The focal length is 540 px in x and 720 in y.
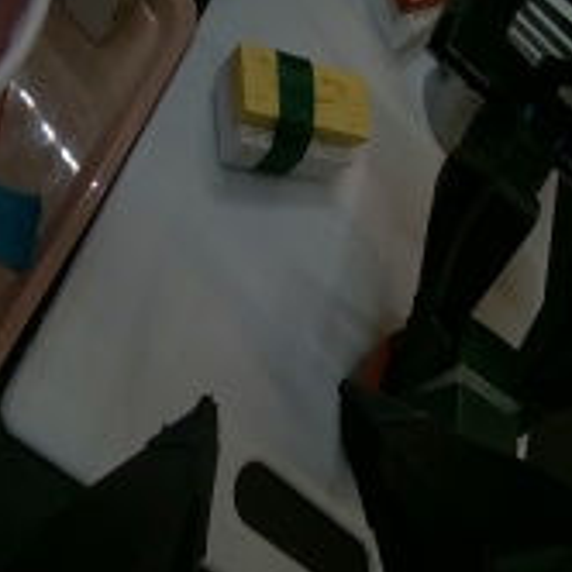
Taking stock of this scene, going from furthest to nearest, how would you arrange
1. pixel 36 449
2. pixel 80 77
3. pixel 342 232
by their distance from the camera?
pixel 342 232 → pixel 80 77 → pixel 36 449

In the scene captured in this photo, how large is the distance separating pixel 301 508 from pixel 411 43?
0.791 feet

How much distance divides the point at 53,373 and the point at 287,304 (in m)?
0.115

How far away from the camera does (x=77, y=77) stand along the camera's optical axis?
24.5 centimetres

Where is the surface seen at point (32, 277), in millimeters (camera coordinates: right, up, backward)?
(-100, 2, -209)

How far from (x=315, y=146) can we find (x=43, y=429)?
162 mm

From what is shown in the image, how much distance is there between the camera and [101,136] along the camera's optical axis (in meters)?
0.244

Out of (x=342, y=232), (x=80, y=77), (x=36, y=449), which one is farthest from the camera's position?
(x=342, y=232)

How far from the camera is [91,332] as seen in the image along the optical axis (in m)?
0.223

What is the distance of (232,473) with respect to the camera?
0.241 meters

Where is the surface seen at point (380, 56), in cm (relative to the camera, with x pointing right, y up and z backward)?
(6.0, 10.9, -35.2)

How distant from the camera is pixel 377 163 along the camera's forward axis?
12.98 inches

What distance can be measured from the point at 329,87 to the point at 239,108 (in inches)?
2.01

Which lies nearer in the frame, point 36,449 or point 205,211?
point 36,449

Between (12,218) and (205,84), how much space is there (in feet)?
0.362

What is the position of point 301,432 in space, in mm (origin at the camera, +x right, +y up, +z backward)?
(8, -54, -263)

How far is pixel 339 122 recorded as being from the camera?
278 millimetres

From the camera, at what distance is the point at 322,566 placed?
25.4cm

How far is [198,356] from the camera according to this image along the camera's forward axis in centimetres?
24.5

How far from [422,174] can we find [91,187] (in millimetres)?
207

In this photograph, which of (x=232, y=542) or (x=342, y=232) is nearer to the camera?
(x=232, y=542)

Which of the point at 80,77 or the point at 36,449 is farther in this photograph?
the point at 80,77

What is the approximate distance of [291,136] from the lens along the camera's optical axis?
0.869 ft
